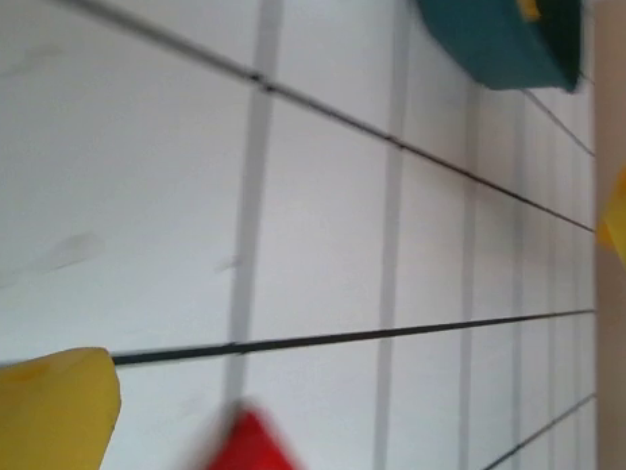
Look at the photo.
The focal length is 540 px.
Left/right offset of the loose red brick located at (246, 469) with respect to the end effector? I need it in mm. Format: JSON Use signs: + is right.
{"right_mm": -42}
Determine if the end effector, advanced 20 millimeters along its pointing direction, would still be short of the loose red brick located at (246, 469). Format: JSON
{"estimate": true}
